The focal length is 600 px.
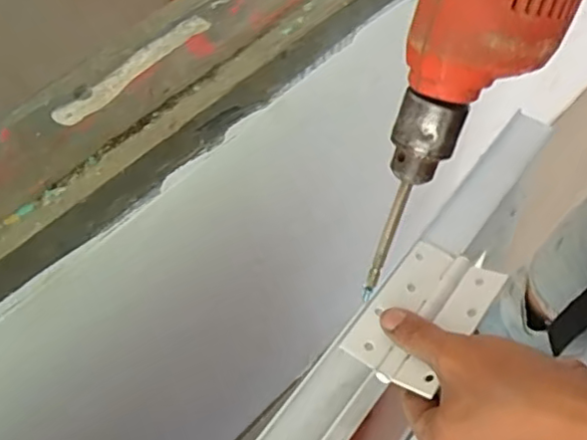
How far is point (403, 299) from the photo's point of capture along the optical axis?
42.3 centimetres

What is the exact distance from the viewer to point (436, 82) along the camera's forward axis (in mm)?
280

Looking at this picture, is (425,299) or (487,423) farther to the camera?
(425,299)

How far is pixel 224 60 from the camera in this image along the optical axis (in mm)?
472

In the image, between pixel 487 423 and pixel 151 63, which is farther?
pixel 151 63

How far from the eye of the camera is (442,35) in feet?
0.869

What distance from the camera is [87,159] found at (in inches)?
16.83

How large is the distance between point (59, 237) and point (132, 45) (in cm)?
16.4

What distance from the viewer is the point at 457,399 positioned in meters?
0.334

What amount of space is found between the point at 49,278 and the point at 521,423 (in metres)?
0.327

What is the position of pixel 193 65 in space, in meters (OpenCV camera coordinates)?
(-0.076, -0.118, 0.462)

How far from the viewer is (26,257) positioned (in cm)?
40.7

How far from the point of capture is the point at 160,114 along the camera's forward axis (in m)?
0.446

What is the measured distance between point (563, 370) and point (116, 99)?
34.6cm

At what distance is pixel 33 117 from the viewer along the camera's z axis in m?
0.438

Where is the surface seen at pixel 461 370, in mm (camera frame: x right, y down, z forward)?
(94, 84, 336)

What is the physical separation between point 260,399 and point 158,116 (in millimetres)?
820

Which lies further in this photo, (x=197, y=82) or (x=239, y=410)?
(x=239, y=410)

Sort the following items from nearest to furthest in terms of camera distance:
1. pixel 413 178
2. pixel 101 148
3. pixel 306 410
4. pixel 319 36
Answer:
pixel 413 178
pixel 306 410
pixel 101 148
pixel 319 36

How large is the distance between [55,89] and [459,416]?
0.365m

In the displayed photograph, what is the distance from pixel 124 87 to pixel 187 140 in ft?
0.202

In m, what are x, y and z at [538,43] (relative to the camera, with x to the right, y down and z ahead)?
(0.109, -0.079, 0.269)

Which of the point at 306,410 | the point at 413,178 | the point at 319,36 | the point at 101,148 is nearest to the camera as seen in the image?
the point at 413,178
